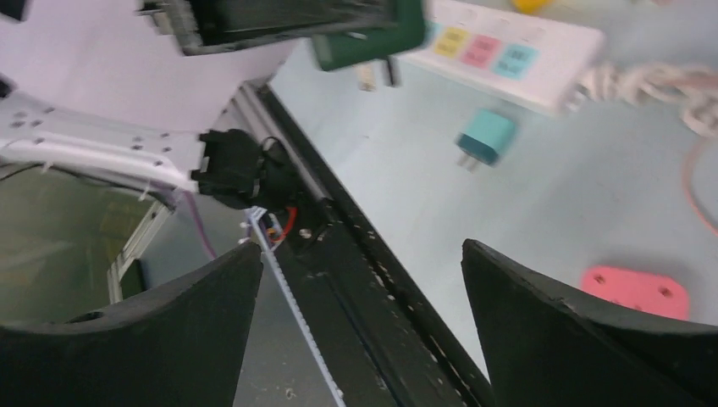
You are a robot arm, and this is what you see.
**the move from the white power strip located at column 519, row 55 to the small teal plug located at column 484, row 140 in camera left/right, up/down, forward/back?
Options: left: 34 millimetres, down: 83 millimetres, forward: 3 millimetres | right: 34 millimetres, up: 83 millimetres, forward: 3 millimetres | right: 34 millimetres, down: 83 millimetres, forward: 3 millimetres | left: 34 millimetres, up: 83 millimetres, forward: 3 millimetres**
left: 34 millimetres, down: 83 millimetres, forward: 3 millimetres

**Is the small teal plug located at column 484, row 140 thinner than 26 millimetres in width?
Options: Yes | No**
No

